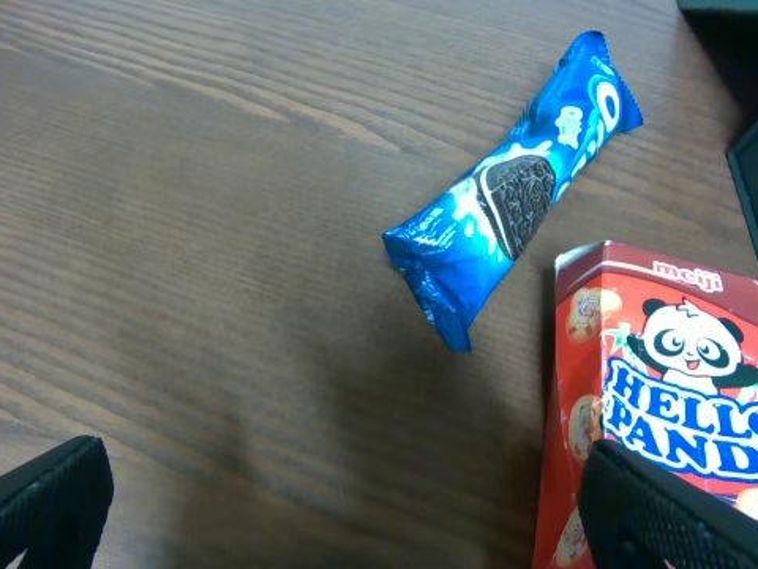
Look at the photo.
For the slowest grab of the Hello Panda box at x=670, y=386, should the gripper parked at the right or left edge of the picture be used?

Left

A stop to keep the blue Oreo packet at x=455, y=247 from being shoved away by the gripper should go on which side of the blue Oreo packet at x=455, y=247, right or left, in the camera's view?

Right

